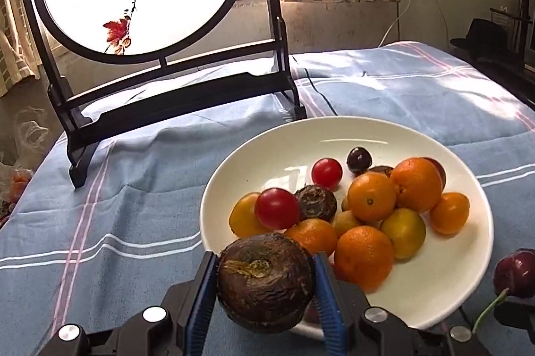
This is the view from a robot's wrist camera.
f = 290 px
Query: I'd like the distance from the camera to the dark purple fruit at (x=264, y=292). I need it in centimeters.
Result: Around 9.8 centimeters
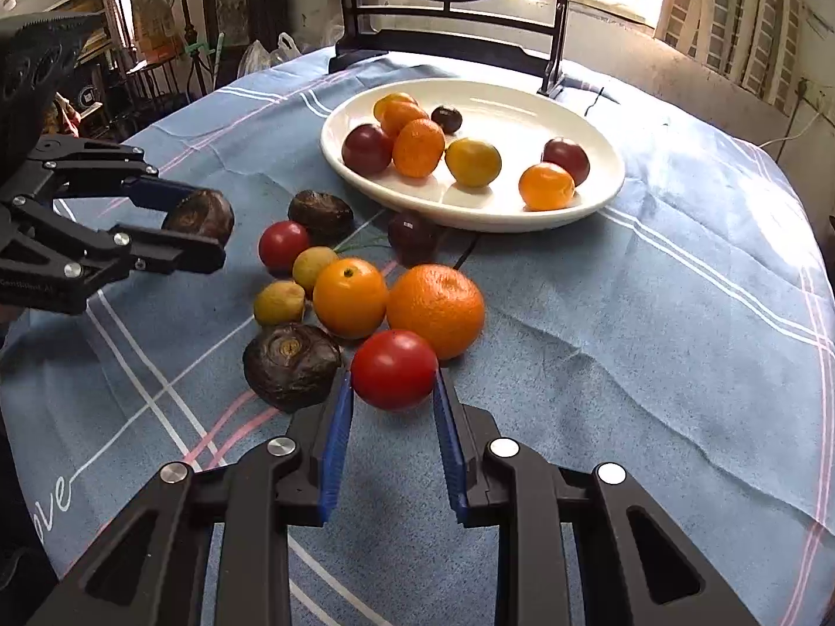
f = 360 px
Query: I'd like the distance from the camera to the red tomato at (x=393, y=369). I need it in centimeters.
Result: Around 11.5 centimeters
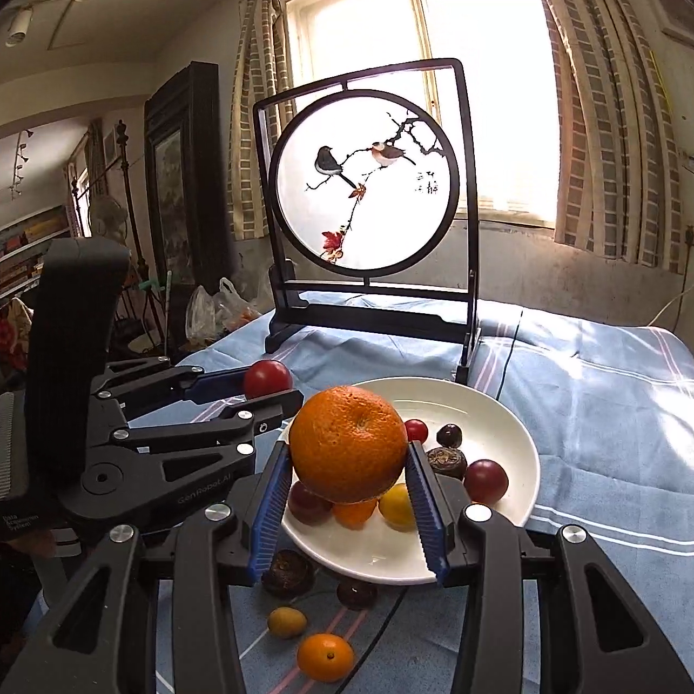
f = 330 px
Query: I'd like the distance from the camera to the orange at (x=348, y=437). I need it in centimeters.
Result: Around 11.0 centimeters
